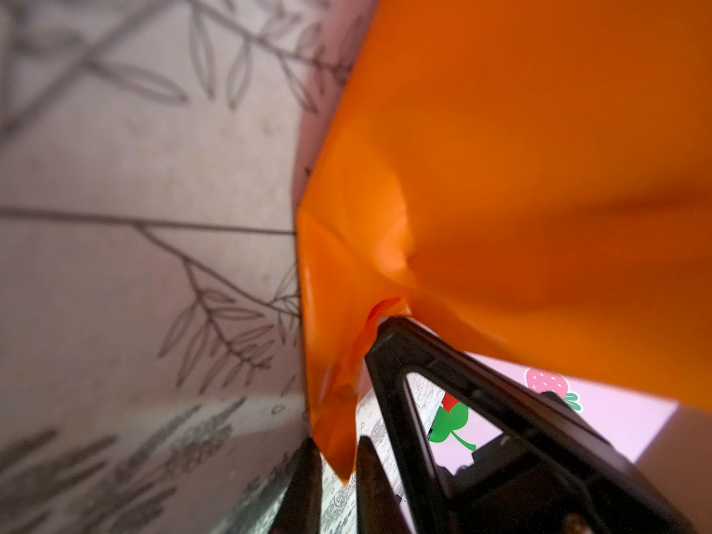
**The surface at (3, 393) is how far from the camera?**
Looks like 26 mm.

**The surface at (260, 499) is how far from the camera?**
Looks like 77 mm.

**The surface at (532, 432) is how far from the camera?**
Looks like 84 mm.

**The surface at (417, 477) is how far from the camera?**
Looks like 93 mm.

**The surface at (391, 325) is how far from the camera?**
Looks like 93 mm.

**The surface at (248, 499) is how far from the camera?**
Looks like 71 mm.

